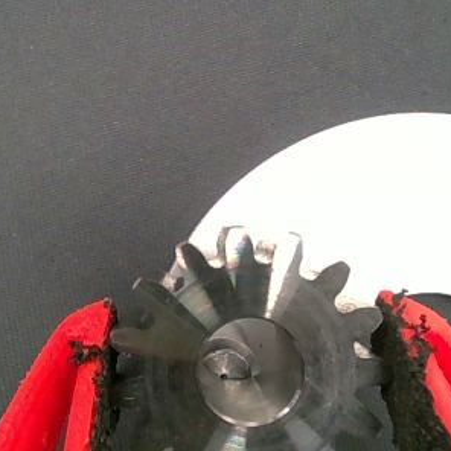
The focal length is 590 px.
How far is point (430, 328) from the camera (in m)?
0.084
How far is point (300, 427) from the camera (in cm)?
8.2
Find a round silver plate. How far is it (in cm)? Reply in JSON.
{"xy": [393, 194], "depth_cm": 14.5}
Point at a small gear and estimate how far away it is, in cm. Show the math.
Location: (244, 367)
Opposite edges: (122, 374), (380, 367)
Span in pixels = √((380 - 122)² + (374 - 367)²) = 258 px
True span ≈ 3.8 cm
Distance = focal length × true span / span in pixels = 590 × 3.8 / 258 = 8.7 cm
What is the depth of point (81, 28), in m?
0.152
